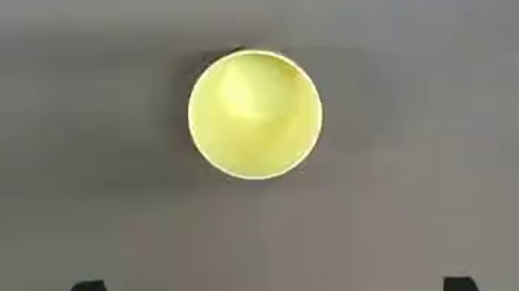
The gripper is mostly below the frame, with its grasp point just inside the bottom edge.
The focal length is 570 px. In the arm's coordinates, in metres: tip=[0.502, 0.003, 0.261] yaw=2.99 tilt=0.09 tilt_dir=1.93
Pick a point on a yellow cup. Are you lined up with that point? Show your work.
Yellow cup: at (255, 113)
Going straight down, the gripper lands at: (285, 100)
Offset right in the image ≈ -0.021 m
Offset up in the image ≈ -0.010 m
Image right, in the arm's axes = (cos(yaw), sin(yaw)) = (cos(2.99), sin(2.99)) = (-0.989, 0.151)
Image up, in the arm's axes = (-sin(yaw), cos(yaw)) = (-0.151, -0.989)
Move = offset right × image right + offset up × image up = -0.021 × (-0.989, 0.151) + (-0.010) × (-0.151, -0.989) = (0.022, 0.007) m
Target = tip + move = (0.502, 0.003) + (0.022, 0.007) = (0.524, 0.010) m
Distance to move = √(0.022² + 0.007²) = 0.023 m
Lined up (within 0.02 m)? 0.023 ≥ 0.02, so no
